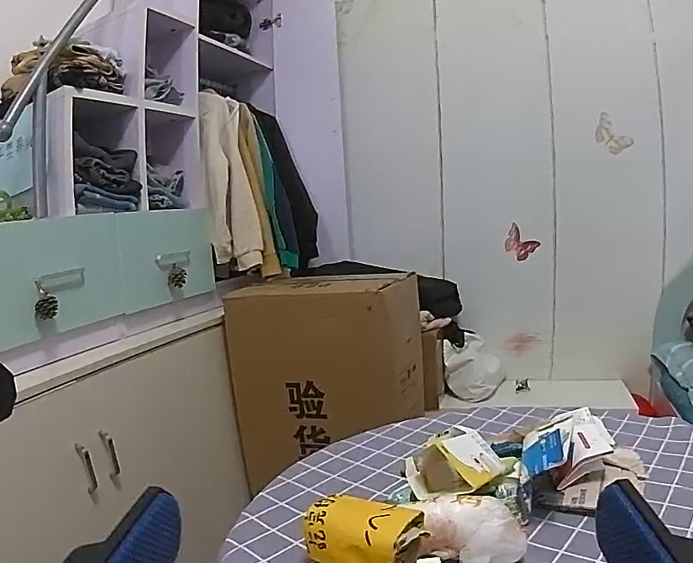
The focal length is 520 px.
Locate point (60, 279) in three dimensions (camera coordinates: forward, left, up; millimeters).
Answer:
(952, 588, 19)

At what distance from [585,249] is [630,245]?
0.161m

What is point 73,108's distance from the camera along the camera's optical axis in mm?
1043

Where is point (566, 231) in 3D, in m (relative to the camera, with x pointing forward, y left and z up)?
(1.656, -0.745, 0.185)

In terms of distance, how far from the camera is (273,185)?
154.2 cm

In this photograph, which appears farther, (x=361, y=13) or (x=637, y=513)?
(x=361, y=13)

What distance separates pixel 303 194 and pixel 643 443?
1.411 meters

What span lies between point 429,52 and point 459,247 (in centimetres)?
72.4

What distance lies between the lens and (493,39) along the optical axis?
1658 millimetres

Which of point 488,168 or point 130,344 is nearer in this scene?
point 130,344

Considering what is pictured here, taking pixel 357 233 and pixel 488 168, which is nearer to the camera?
pixel 488 168

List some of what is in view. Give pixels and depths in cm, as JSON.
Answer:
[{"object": "crumpled plastic bag", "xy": [475, 528], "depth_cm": 35.2}, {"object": "yellow paper bag", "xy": [361, 539], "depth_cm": 33.8}]

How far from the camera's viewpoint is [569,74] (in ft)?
5.200

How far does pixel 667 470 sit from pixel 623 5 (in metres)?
1.719

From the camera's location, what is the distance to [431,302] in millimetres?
1653

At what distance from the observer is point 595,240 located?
5.331 ft

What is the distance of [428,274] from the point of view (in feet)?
6.013

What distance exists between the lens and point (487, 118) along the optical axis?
1.702 meters
